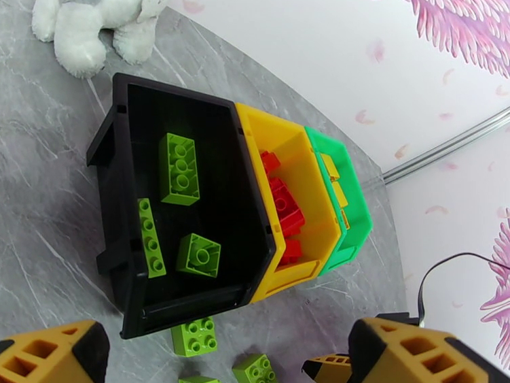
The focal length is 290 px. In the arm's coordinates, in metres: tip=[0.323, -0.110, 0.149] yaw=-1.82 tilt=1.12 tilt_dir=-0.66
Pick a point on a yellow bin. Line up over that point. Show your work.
Yellow bin: at (267, 132)
Going straight down, the gripper lands at: (128, 332)
Gap right in the image ≈ 0.118 m
Gap up in the image ≈ 0.211 m
Image right, in the arm's axes = (cos(yaw), sin(yaw)) = (cos(-1.82), sin(-1.82)) = (-0.247, -0.969)
Image up, in the arm's axes = (-sin(yaw), cos(yaw)) = (0.969, -0.247)
Move = gap right × image right + gap up × image up = 0.118 × (-0.247, -0.969) + 0.211 × (0.969, -0.247) = (0.175, -0.166) m
New position = tip + move = (0.323, -0.110) + (0.175, -0.166) = (0.498, -0.276) m
Distance to move = √(0.175² + (-0.166)²) = 0.241 m
Lined up already (within 0.02 m)? 0.241 ≥ 0.02, so no
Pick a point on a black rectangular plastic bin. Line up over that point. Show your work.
Black rectangular plastic bin: at (149, 109)
Going straight down, the gripper lands at: (128, 332)
Gap right in the image ≈ -0.016 m, ignoring height (the point only appears right of the landing spot because of the viewpoint)
Gap up in the image ≈ 0.168 m
Image right, in the arm's axes = (cos(yaw), sin(yaw)) = (cos(-1.82), sin(-1.82)) = (-0.247, -0.969)
Image up, in the arm's axes = (-sin(yaw), cos(yaw)) = (0.969, -0.247)
Move = gap right × image right + gap up × image up = -0.016 × (-0.247, -0.969) + 0.168 × (0.969, -0.247) = (0.167, -0.026) m
New position = tip + move = (0.323, -0.110) + (0.167, -0.026) = (0.490, -0.136) m
Distance to move = √(0.167² + (-0.026)²) = 0.169 m
Lined up already (within 0.02 m)? 0.169 ≥ 0.02, so no
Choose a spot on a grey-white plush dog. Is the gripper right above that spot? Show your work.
Grey-white plush dog: at (71, 14)
Going straight down, the gripper lands at: (128, 332)
Gap right in the image ≈ -0.124 m
Gap up in the image ≈ 0.233 m
Image right, in the arm's axes = (cos(yaw), sin(yaw)) = (cos(-1.82), sin(-1.82)) = (-0.247, -0.969)
Image up, in the arm's axes = (-sin(yaw), cos(yaw)) = (0.969, -0.247)
Move = gap right × image right + gap up × image up = -0.124 × (-0.247, -0.969) + 0.233 × (0.969, -0.247) = (0.256, 0.063) m
New position = tip + move = (0.323, -0.110) + (0.256, 0.063) = (0.579, -0.047) m
Distance to move = √(0.256² + 0.063²) = 0.264 m
Lined up (within 0.02 m)? 0.264 ≥ 0.02, so no
